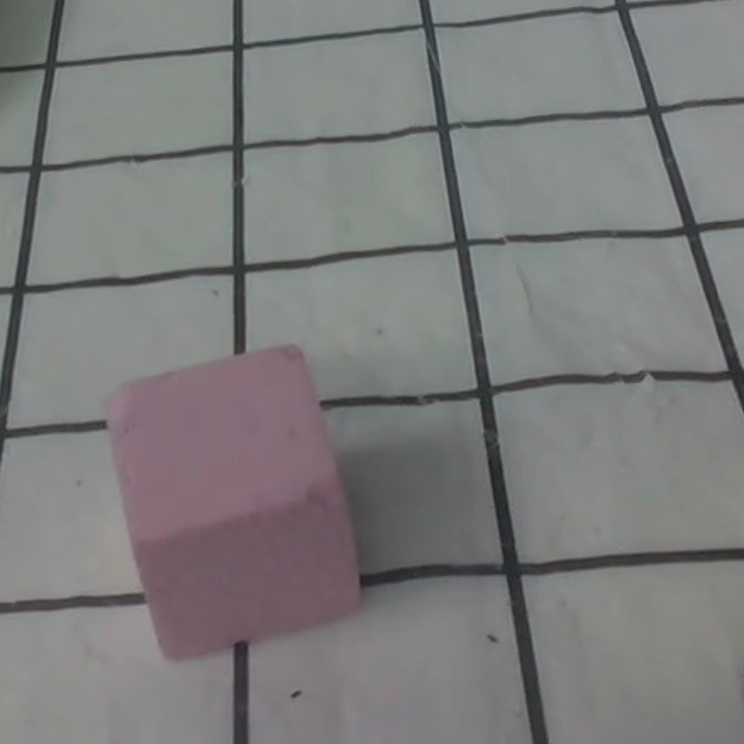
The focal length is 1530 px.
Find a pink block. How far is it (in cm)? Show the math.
Location: (221, 444)
Edges: (200, 367), (267, 635)
Span in pixels = √((267 - 200)² + (635 - 367)²) = 276 px
True span ≈ 4.7 cm
Depth = focal length · true span / span in pixels = 1530 · 4.7 / 276 = 26.1 cm
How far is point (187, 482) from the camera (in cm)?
24.7
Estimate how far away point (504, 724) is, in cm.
24.8
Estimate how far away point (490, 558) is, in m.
0.270
